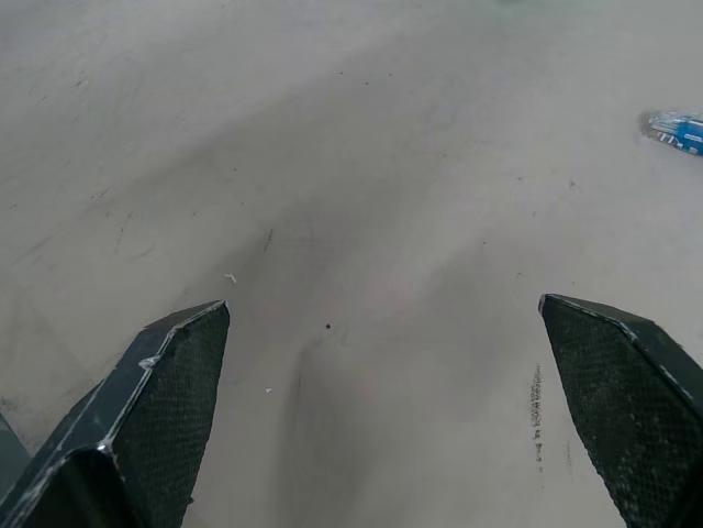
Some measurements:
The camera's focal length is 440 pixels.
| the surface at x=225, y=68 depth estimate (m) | 0.18 |
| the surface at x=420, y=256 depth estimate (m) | 0.14 |
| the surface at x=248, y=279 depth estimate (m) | 0.13 |
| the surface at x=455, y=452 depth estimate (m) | 0.11 |
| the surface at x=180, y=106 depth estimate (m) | 0.17 |
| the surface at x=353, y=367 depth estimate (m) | 0.12 |
